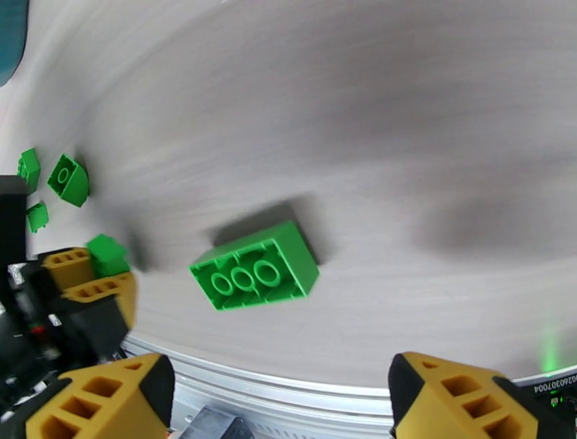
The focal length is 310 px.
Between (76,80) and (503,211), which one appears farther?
(76,80)

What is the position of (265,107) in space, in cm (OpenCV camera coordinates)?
(-0.9, -5.0, 12.7)

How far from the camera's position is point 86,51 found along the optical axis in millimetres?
155

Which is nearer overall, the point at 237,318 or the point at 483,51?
the point at 483,51

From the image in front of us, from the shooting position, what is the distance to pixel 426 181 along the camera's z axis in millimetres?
112

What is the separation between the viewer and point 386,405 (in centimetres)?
18.5

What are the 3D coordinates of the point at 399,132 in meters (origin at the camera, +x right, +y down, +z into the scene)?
(0.043, -0.035, 0.109)

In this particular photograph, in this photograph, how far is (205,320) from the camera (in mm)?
219

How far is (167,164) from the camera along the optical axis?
165mm

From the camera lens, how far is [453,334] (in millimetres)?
136

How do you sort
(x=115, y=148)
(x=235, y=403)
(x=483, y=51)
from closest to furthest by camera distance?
(x=483, y=51), (x=115, y=148), (x=235, y=403)

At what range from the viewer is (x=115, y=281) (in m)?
0.18

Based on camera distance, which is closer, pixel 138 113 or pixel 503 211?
pixel 503 211

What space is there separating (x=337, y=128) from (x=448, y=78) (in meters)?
0.05

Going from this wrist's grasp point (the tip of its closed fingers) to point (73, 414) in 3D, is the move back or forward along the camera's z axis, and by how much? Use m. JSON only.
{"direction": "back", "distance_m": 0.043}

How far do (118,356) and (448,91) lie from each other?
0.48 m

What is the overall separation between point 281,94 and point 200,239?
0.10 meters

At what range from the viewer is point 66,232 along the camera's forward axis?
28.1 centimetres

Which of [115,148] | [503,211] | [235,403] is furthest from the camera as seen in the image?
[235,403]

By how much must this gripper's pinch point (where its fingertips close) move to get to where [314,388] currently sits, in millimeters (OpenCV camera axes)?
(18, 76, 115)

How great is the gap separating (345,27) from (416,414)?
135 mm

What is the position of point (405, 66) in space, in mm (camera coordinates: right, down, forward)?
(44, -58, 96)

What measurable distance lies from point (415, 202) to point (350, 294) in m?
0.06

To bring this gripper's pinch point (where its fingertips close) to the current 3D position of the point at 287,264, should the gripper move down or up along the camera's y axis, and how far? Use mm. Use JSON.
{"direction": "up", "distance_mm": 31}

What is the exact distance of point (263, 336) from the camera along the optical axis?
198 mm

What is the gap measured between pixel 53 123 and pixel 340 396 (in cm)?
34.6

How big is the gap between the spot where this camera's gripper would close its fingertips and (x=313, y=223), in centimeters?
7.3
